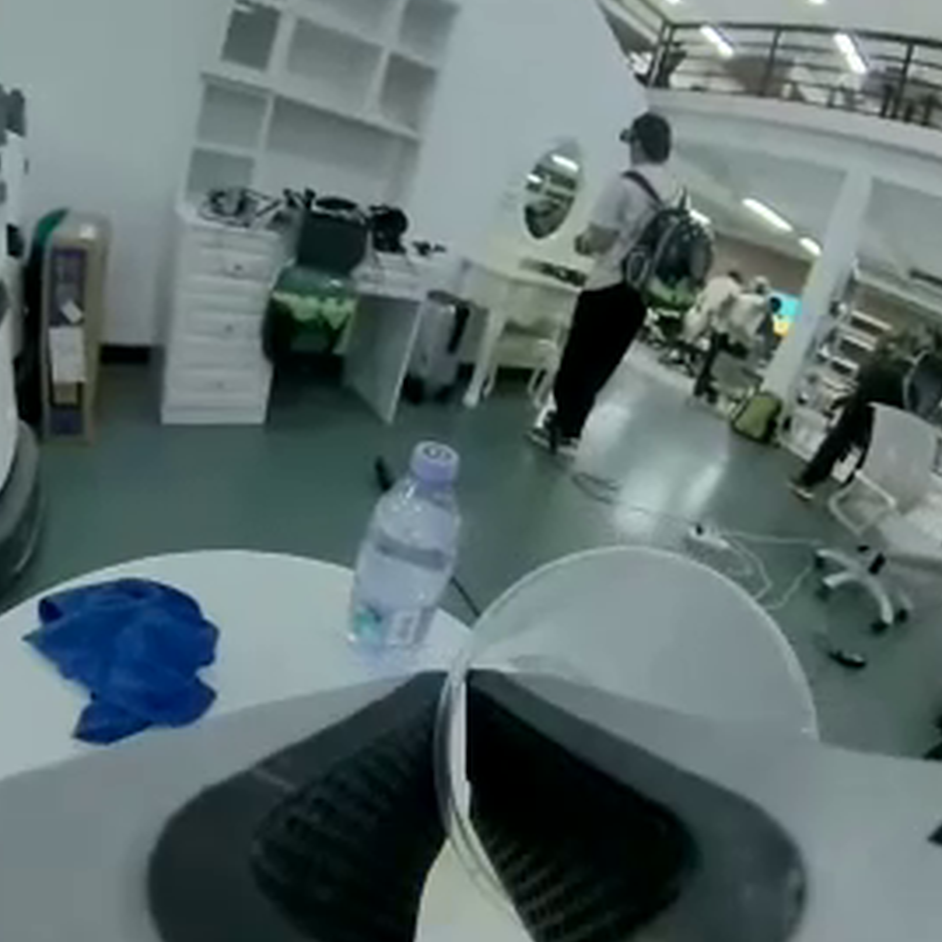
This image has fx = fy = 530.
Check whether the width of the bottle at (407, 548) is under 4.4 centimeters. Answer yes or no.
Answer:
no
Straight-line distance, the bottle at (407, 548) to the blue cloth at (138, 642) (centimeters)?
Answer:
Somewhere around 19.7 centimeters.
